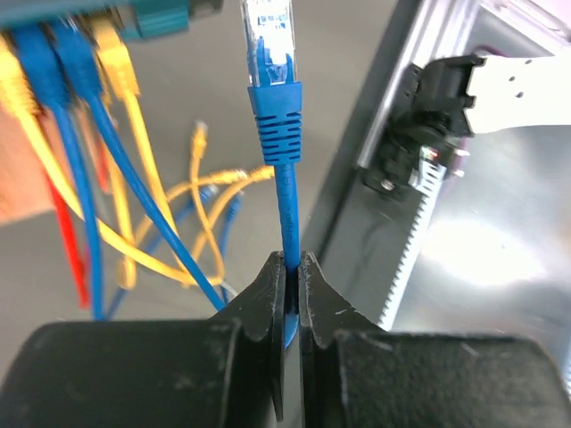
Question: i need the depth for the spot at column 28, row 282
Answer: Looking through the camera, the spot at column 28, row 282 is about 15.3 inches away.

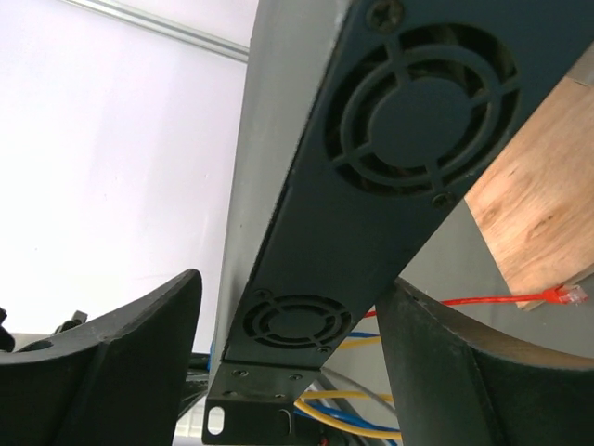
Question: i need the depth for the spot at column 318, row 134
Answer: Looking through the camera, the spot at column 318, row 134 is about 2.8 inches away.

